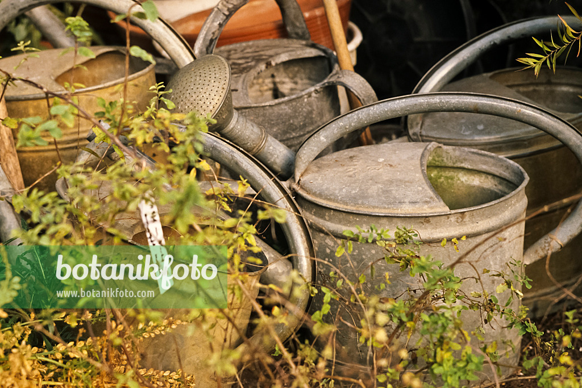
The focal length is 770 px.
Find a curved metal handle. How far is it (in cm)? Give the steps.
Pixel: (289, 226)
Opposite edges: (229, 143), (301, 319)
Size in pixels = √((301 - 229)² + (319 - 143)²) = 190 px
Actual size ≈ 21.9 cm
Distance = focal length · actual size / size in pixels = 770 · 21.9 / 190 = 88.8 cm
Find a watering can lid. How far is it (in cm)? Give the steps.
Pixel: (373, 179)
Opposite edges: (299, 180), (429, 182)
Size in pixels = √((429 - 299)² + (182 - 180)²) = 130 px
Actual size ≈ 15.0 cm
Distance = focal length · actual size / size in pixels = 770 · 15.0 / 130 = 88.8 cm
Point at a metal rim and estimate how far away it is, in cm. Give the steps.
Pixel: (91, 88)
Opposite edges: (7, 100), (154, 66)
Size in pixels = √((154 - 7)² + (100 - 66)²) = 151 px
Actual size ≈ 20.1 cm
Distance = focal length · actual size / size in pixels = 770 · 20.1 / 151 = 102.5 cm
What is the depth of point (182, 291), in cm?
82.6
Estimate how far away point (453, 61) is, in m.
1.100
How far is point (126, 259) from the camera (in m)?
0.824
